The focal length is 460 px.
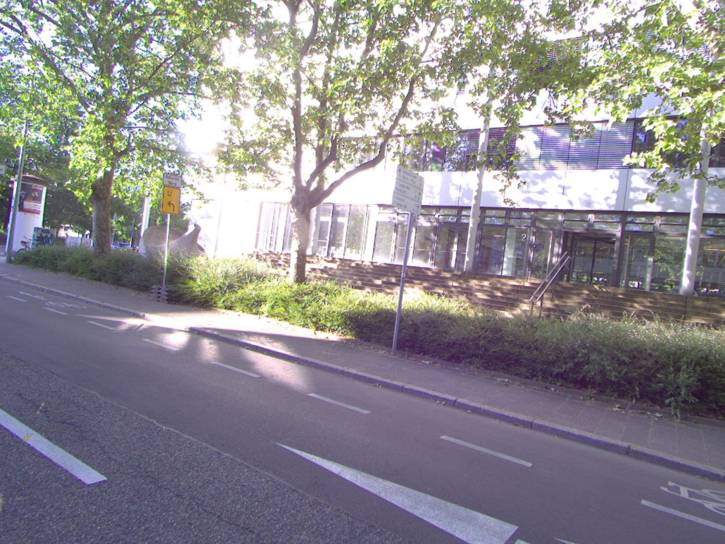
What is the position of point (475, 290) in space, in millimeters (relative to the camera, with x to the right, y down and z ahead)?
(4074, 630, 16328)

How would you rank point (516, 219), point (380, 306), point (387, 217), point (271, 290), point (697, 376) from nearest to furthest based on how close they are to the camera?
1. point (697, 376)
2. point (380, 306)
3. point (271, 290)
4. point (516, 219)
5. point (387, 217)

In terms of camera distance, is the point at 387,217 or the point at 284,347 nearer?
the point at 284,347

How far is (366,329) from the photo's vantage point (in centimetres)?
993

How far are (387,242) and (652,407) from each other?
803 inches

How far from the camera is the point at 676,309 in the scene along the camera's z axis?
1294cm

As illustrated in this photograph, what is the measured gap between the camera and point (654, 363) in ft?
22.4

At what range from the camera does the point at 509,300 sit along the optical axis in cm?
1523

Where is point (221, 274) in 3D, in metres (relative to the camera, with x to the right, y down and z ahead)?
(-3.90, 0.06, 13.24)

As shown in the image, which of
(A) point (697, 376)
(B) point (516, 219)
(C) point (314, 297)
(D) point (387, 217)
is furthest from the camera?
(D) point (387, 217)

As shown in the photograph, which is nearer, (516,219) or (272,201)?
(516,219)

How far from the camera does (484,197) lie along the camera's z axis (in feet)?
72.2

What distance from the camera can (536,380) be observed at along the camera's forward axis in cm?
782

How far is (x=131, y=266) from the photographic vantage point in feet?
50.6

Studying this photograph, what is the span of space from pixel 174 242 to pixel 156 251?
0.69 metres

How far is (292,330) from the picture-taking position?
10.9m

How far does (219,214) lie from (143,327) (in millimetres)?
18386

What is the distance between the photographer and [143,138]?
21.4m

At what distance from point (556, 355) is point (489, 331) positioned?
1481mm

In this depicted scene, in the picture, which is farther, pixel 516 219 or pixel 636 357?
pixel 516 219

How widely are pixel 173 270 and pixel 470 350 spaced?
9543 mm

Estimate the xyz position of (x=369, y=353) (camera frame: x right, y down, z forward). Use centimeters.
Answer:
(16, 156, 918)

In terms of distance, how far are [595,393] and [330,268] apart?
14.6 metres
